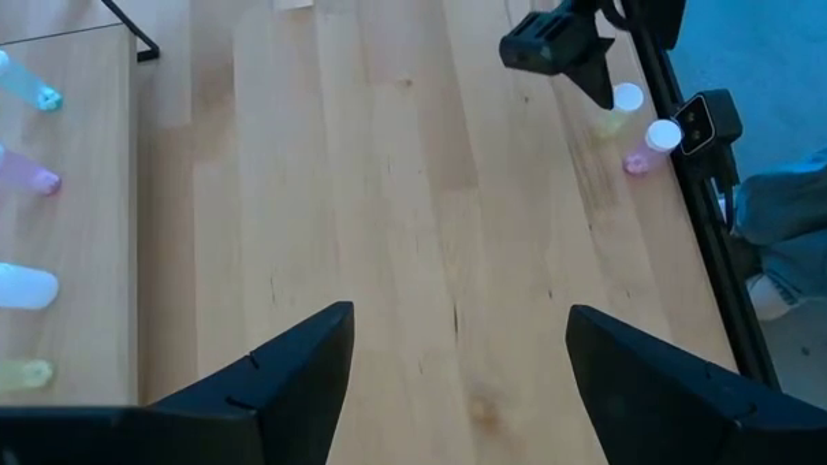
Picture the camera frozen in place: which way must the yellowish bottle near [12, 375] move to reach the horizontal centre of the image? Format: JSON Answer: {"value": "right"}
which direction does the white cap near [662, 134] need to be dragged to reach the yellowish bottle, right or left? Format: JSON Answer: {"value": "left"}
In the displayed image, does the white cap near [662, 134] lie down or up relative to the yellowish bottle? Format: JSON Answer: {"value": "up"}
